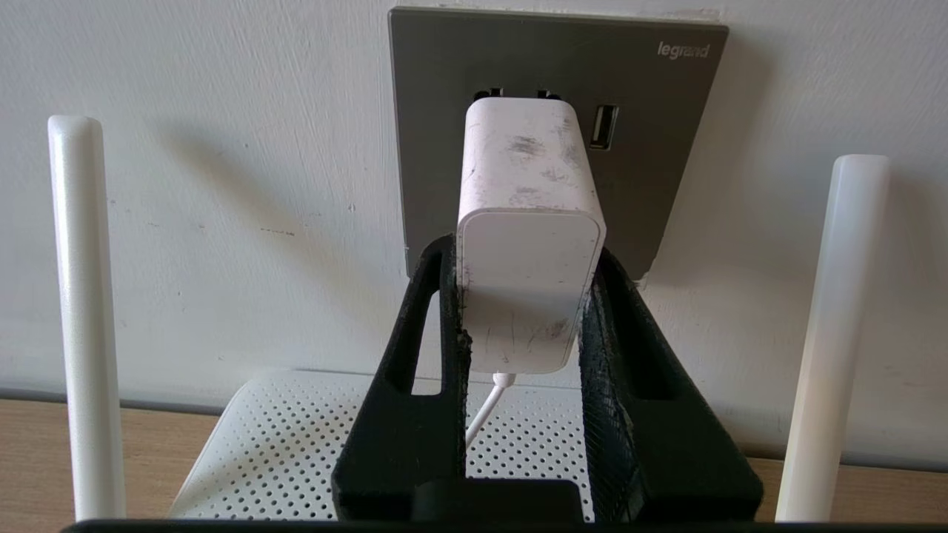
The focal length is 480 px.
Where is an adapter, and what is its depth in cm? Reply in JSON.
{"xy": [530, 221], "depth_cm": 9.3}
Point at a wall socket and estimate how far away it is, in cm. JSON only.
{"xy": [652, 185], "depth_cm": 14.4}
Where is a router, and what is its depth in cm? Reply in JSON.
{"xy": [281, 445], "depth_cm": 19.3}
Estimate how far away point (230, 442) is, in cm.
19.3
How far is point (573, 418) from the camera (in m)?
0.211
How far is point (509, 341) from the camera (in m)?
0.116
